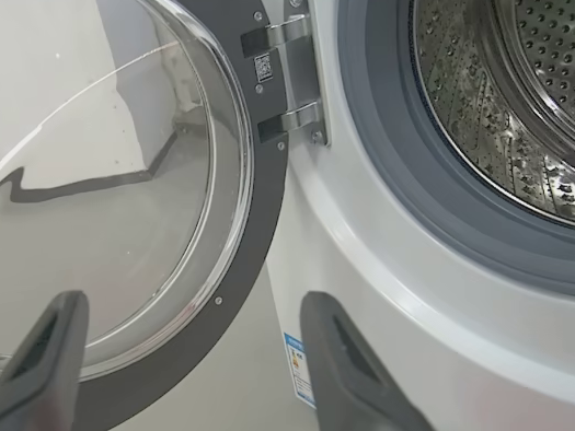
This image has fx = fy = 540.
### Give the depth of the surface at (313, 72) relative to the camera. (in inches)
Roughly 18.1 in from the viewpoint.

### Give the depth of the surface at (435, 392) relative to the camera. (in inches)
Roughly 19.4 in from the viewpoint.

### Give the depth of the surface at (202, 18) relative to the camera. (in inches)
Roughly 15.4 in from the viewpoint.

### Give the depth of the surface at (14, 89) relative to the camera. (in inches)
Roughly 12.2 in from the viewpoint.

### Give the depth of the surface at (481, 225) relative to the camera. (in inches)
Roughly 17.1 in from the viewpoint.

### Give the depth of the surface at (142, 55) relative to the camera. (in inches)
Roughly 14.4 in from the viewpoint.

